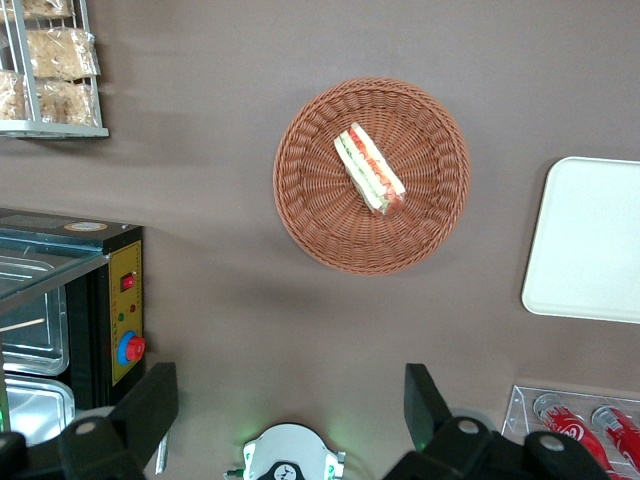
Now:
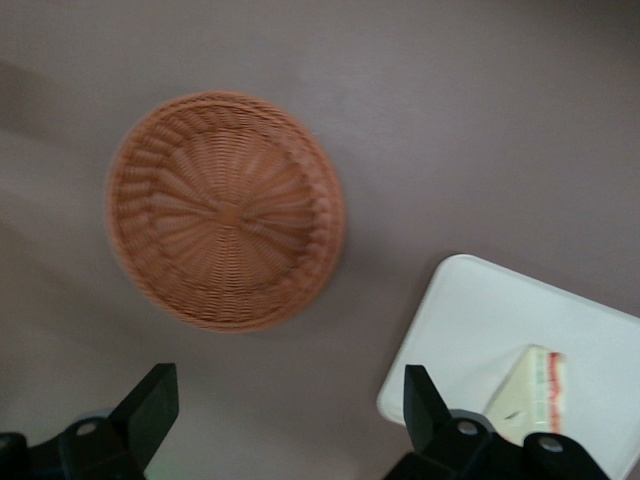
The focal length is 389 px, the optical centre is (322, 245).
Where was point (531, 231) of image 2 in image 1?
[622, 121]
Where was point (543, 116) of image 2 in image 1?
[612, 20]
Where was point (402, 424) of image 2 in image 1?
[547, 316]
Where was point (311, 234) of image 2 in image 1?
[439, 176]
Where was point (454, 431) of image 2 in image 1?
on the gripper
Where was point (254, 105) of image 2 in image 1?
[378, 83]
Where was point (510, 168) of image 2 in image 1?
[591, 74]
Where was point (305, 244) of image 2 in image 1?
[435, 186]
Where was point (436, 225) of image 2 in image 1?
[537, 141]
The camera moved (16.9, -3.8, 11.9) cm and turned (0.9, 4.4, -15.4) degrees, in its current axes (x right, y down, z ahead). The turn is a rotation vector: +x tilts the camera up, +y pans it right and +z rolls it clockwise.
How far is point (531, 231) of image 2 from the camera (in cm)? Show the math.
In image 1: (622, 121)
Lens distortion: small
With the camera's turn undone = (622, 121) rotated by (-0.9, -4.4, 15.4) degrees = (596, 209)
Parallax in x = 596 - 531 = 65 px
Pixels from centre = 596 - 322 = 274 px
Depth = (focal length · move right - pixels from centre · move ahead) / parallax = (389 · 16.9 - 274 · 11.9) / 65 = (6574.1 - 3260.6) / 65 = 3313.5 / 65 = 51.0 cm
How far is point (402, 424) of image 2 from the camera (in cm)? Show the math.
In image 1: (547, 316)
Lens distortion: small
With the camera's turn undone = (547, 316) rotated by (-0.9, -4.4, 15.4) degrees = (484, 371)
Parallax in x = 484 - 402 = 82 px
Pixels from centre = 484 - 322 = 162 px
Depth = (focal length · move right - pixels from centre · move ahead) / parallax = (389 · 16.9 - 162 · 11.9) / 82 = (6574.1 - 1927.8) / 82 = 4646.3 / 82 = 56.7 cm
